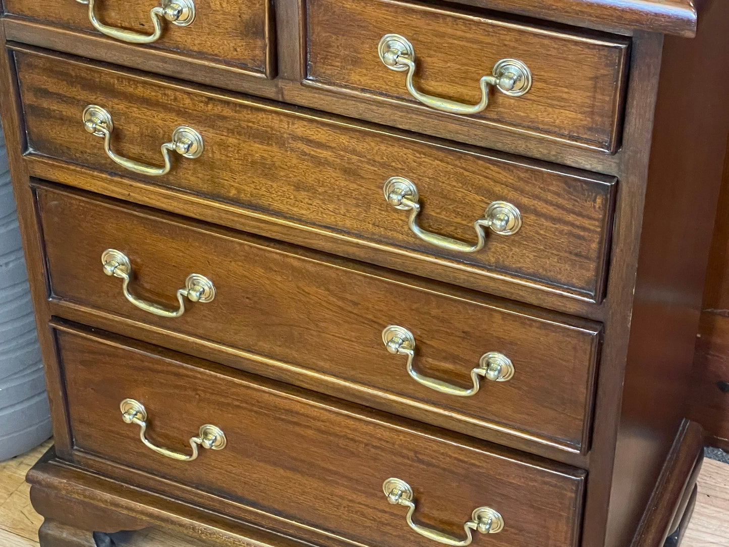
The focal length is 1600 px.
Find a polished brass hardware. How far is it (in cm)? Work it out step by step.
Location: (499, 76)
Edges: (381, 59), (526, 91)
Apparent span = √((526 − 381)² + (91 − 59)²) = 148 px
Physical span ≈ 9.4 cm
Depth = focal length × physical span / apparent span = 1600 × 9.4 / 148 = 101.6 cm
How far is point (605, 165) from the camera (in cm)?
100.1
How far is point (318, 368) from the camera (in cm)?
118.0
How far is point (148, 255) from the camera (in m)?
1.201
